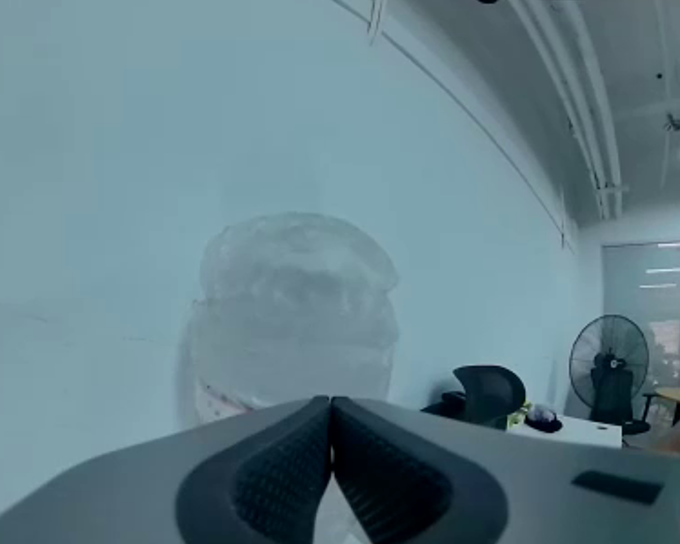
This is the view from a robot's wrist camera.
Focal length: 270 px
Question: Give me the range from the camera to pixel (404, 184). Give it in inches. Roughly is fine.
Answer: roughly 29 in

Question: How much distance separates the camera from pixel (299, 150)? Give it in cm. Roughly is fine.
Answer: roughly 54 cm

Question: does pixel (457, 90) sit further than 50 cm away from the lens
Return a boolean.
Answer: true

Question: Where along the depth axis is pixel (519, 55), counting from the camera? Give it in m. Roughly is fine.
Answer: roughly 1.37 m

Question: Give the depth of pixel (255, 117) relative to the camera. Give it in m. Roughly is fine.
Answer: roughly 0.48 m

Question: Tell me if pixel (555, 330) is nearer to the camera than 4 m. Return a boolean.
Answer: true

